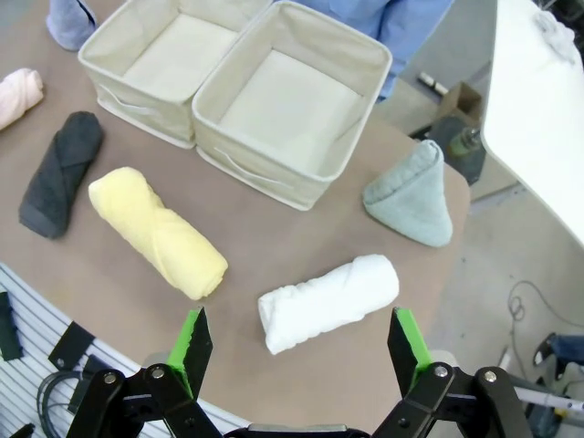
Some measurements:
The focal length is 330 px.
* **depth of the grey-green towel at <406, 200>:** 47.3 centimetres
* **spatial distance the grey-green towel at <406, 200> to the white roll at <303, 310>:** 22.1 centimetres
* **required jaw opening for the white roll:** 7.6 centimetres
